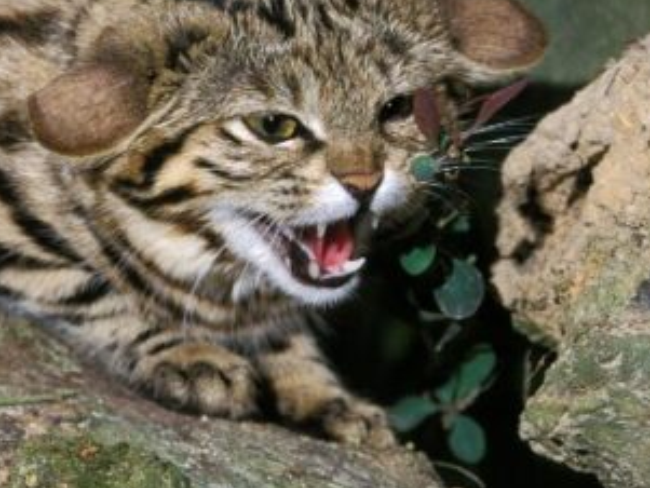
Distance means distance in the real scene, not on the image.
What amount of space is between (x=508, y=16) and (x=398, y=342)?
144 cm

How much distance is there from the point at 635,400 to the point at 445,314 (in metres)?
1.01

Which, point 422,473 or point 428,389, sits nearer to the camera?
point 422,473

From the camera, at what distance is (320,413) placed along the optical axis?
4.53 metres

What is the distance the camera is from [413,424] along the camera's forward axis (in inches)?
188

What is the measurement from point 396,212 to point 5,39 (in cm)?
106

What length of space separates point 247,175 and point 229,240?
10.3 inches

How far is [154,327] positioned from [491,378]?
94 centimetres

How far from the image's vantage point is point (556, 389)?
137 inches

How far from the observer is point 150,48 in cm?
395

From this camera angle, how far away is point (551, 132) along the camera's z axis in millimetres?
3820

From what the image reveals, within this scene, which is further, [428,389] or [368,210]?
[428,389]

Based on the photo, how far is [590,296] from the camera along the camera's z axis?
3554 mm

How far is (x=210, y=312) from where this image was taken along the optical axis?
4.53m

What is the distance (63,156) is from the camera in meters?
3.89

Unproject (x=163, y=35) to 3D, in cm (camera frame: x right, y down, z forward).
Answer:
(-36, -46, 398)

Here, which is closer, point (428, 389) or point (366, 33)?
point (366, 33)

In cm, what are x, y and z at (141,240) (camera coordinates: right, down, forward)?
(-43, -1, 427)

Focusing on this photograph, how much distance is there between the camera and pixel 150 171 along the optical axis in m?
4.07

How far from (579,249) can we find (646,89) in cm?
35

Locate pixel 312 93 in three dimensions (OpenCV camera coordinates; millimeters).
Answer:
(-28, -325, 3926)
